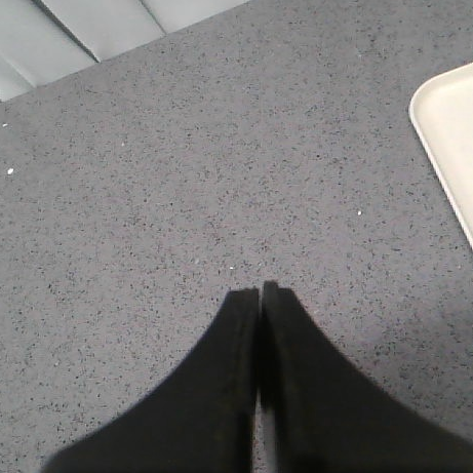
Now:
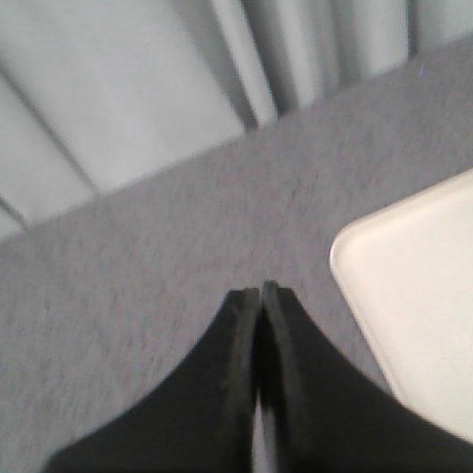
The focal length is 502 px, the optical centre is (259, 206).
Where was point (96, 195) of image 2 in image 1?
[164, 34]
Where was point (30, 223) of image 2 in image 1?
[100, 58]
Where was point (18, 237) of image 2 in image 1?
[89, 71]
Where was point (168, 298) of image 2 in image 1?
[241, 138]
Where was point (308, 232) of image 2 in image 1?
[386, 81]
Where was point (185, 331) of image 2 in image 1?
[258, 170]
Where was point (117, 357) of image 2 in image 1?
[194, 188]
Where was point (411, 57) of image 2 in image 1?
out of view
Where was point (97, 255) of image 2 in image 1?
[169, 93]
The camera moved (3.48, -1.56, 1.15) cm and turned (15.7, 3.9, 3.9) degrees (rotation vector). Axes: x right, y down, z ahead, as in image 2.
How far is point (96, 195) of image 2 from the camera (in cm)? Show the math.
Same point in image 1: (164, 34)
Lens distortion: small
With the camera's turn undone = (164, 34) rotated by (-15.7, -3.9, -3.9) degrees = (127, 184)
Parallax in x = 127 − 96 = 31 px
Pixels from centre = 127 − 259 = -132 px
Depth = (focal length × move right − pixels from centre × move ahead) / parallax = (502 × 3.48 − (-132) × 1.15) / 31 = (1746.96 − (-151.8)) / 31 = 1898.76 / 31 = 61.3 cm
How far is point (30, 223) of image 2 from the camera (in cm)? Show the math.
Same point in image 1: (100, 58)
Lens distortion: small
With the camera's turn undone = (100, 58) rotated by (-15.7, -3.9, -3.9) degrees = (63, 210)
Parallax in x = 63 − 30 = 33 px
Pixels from centre = 63 − 259 = -196 px
Depth = (focal length × move right − pixels from centre × move ahead) / parallax = (502 × 3.48 − (-196) × 1.15) / 33 = (1746.96 − (-225.4)) / 33 = 1972.36 / 33 = 59.8 cm
